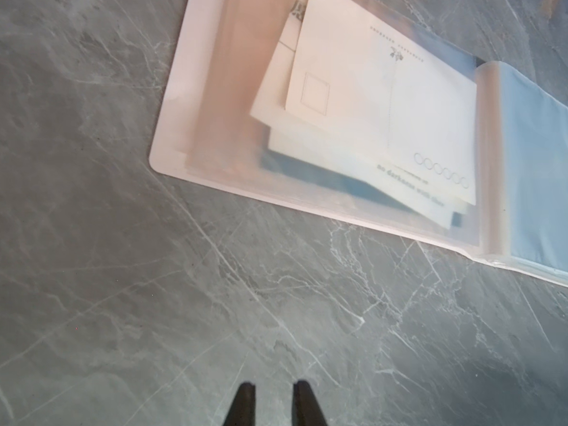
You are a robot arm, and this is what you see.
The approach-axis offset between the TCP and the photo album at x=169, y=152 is 0.096 m.
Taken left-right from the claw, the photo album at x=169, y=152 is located 0.054 m left.
